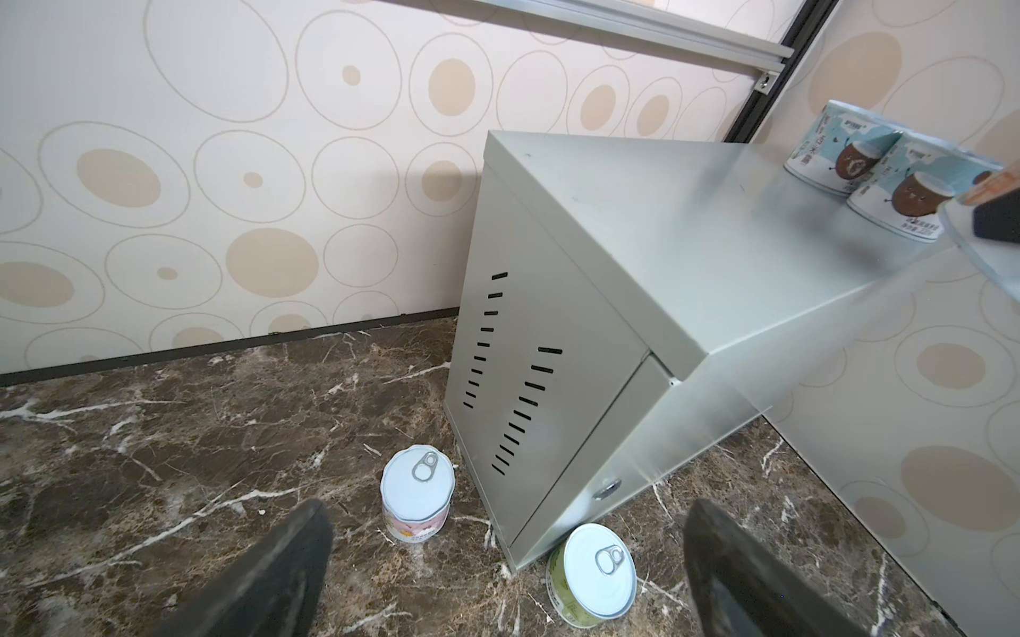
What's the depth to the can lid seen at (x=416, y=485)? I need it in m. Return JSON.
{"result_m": 0.366}
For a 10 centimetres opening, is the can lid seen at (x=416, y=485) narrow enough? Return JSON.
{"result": true}
